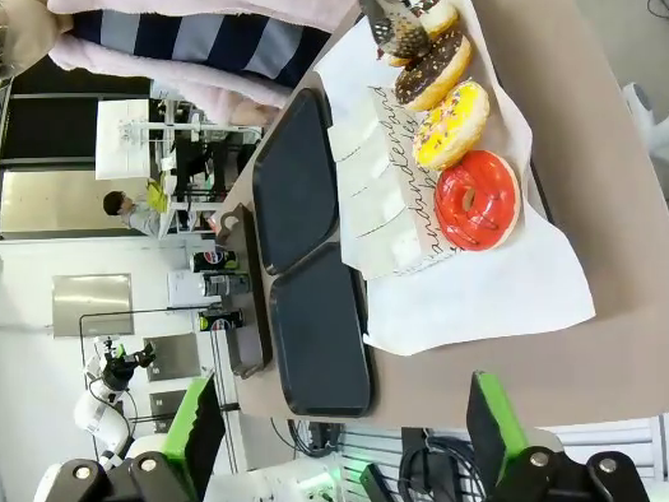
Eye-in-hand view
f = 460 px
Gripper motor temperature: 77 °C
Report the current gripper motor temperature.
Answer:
The gripper motor temperature is 77 °C.
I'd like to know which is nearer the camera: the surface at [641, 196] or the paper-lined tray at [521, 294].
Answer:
the surface at [641, 196]
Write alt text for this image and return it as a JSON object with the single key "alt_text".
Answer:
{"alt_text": "Sideways gripper-camera view of decorated donuts, empty dark trays and drink cans on a table in a workspace."}
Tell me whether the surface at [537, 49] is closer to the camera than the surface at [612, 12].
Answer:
yes
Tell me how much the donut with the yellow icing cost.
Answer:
I can't tell the donut's price from the photo.
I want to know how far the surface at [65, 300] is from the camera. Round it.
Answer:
~3.2 m
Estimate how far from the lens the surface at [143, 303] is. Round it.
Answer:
~3.5 m
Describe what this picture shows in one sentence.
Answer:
A sideways view from a gripper shows a table with several decorated donuts on white paper, two empty dark trays and a carrier holding drink cans, with a person standing beside the table and a robot arm in the background.
